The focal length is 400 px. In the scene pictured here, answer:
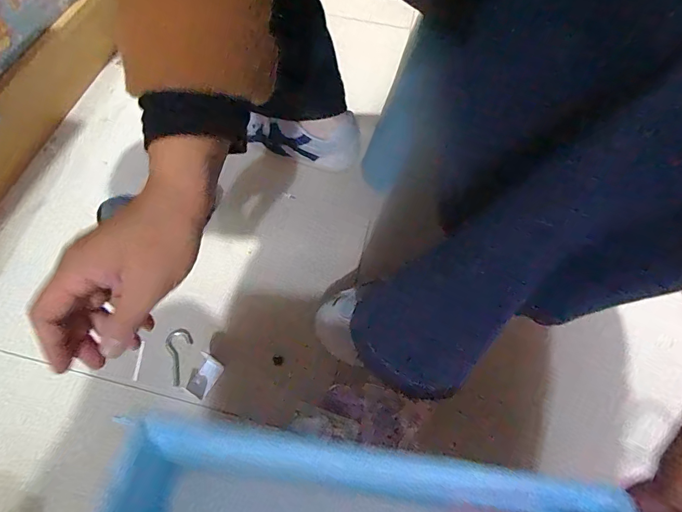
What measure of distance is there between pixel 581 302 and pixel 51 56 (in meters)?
0.756

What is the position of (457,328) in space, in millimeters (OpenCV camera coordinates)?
(106, 67, 377)

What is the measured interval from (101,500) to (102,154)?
0.482 metres

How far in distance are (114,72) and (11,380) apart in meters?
0.528

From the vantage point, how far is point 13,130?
1.804 feet

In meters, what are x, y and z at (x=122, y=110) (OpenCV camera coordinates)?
(-0.363, -0.240, 0.641)

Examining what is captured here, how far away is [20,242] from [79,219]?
0.079m

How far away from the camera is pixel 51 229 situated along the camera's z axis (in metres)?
0.547

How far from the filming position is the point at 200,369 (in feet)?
1.542

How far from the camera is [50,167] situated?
23.33 inches

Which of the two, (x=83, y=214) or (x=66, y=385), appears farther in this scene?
(x=83, y=214)

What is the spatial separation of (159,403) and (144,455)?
2.13 inches

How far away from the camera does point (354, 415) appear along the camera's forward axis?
45.4cm

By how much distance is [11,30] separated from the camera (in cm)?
51.2

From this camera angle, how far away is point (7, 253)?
1.689 ft

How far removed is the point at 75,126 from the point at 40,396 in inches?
17.02

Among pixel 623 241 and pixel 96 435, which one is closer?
pixel 623 241

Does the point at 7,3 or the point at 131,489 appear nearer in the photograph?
the point at 131,489

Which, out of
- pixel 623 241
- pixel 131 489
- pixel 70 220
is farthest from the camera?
pixel 70 220

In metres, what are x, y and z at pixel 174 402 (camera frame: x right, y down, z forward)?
(-0.191, 0.169, 0.448)

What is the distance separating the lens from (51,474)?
0.408 meters

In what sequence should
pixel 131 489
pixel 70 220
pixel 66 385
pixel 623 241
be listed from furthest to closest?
pixel 70 220, pixel 66 385, pixel 131 489, pixel 623 241

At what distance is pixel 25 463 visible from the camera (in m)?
0.409
